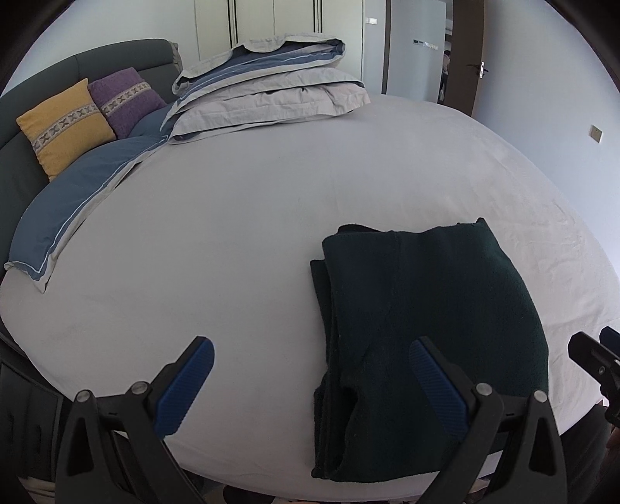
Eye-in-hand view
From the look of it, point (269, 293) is 21.8 centimetres from the camera.
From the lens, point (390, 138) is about 53.4 centimetres away.
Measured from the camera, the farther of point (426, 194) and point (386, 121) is point (386, 121).
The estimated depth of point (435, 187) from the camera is 35.1 centimetres.
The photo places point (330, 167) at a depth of 39.1 centimetres.
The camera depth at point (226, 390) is 15.8 centimetres.
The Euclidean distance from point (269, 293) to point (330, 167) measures 27.3 centimetres.
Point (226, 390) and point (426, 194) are 36.9 centimetres apart.
